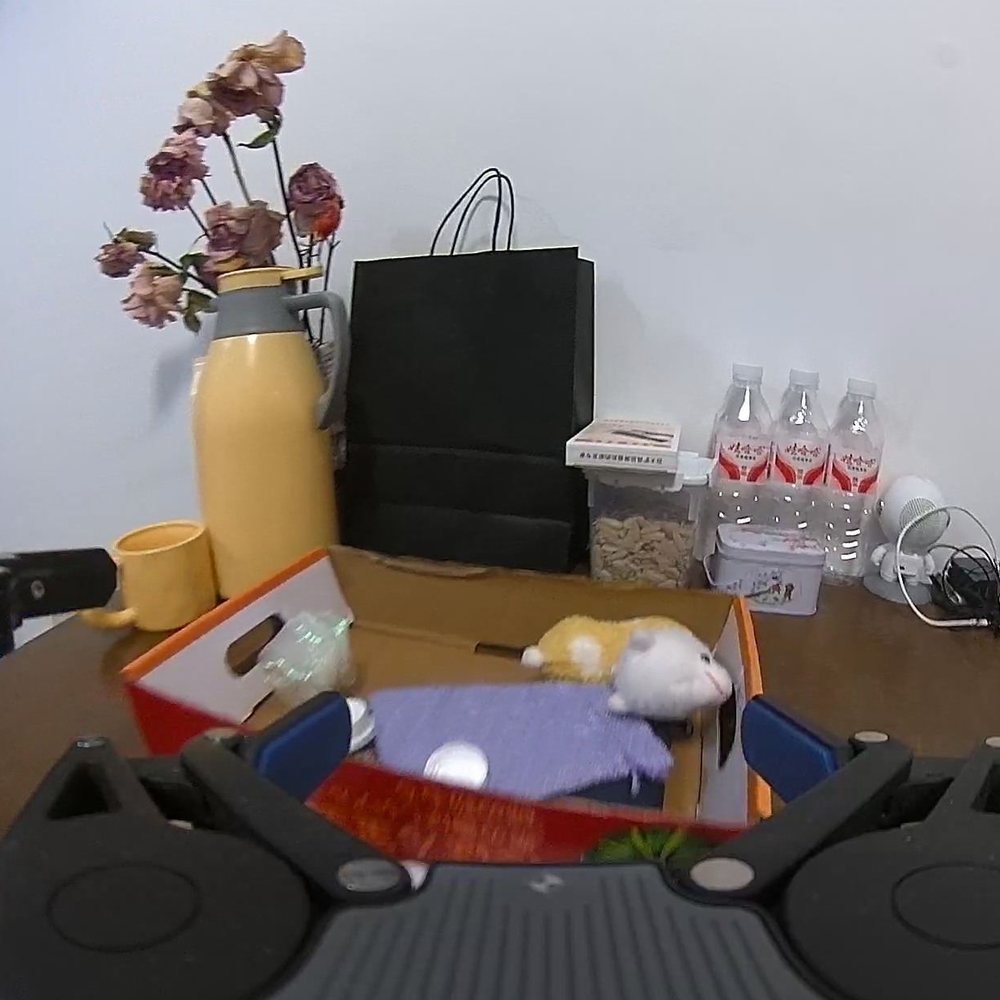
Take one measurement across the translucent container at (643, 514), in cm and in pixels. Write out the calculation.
True size ≈ 10.0 cm
Edge pixels: (590, 510), (696, 521)
Size in pixels = √((696 − 590)² + (521 − 510)²) = 107 px
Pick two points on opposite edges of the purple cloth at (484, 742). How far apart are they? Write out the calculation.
True size ≈ 14.5 cm
Edge pixels: (377, 747), (656, 736)
Size in pixels = √((656 − 377)² + (747 − 736)²) = 279 px
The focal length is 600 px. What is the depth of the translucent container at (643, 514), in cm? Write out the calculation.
Distance = focal length × true size / size in pixels = 600 × 10.0 / 107 = 56.1 cm
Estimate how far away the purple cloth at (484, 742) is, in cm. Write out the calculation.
Distance = focal length × true size / size in pixels = 600 × 14.5 / 279 = 31.2 cm
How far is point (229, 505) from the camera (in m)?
0.49
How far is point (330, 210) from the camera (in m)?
0.44
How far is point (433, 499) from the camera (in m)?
0.61
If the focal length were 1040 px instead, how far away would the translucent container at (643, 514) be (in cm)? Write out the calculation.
Distance = focal length × true size / size in pixels = 1040 × 10.0 / 107 = 97.2 cm
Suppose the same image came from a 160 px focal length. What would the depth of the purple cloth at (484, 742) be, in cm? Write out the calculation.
Distance = focal length × true size / size in pixels = 160 × 14.5 / 279 = 8.3 cm
